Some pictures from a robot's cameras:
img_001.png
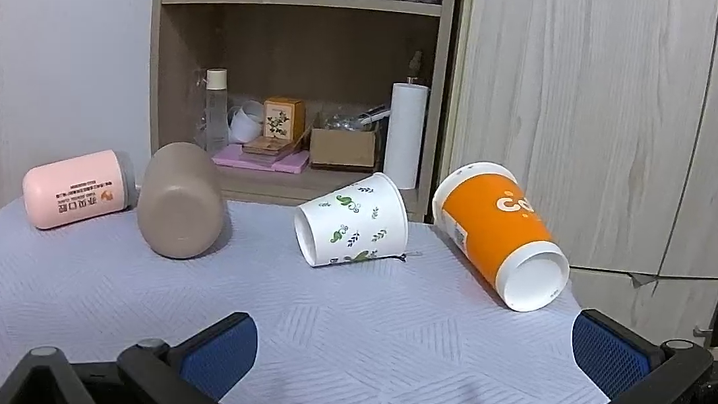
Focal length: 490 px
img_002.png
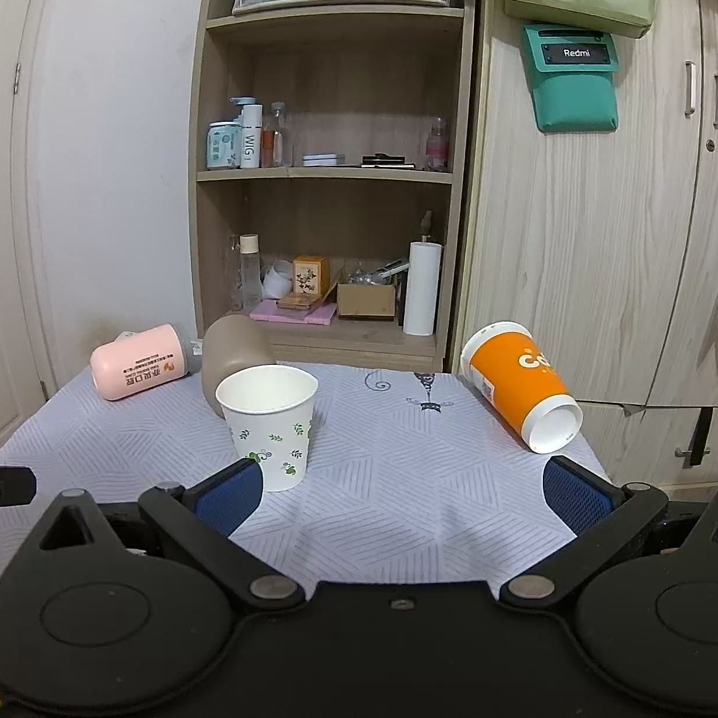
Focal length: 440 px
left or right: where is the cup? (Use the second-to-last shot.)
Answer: right
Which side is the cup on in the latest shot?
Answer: right
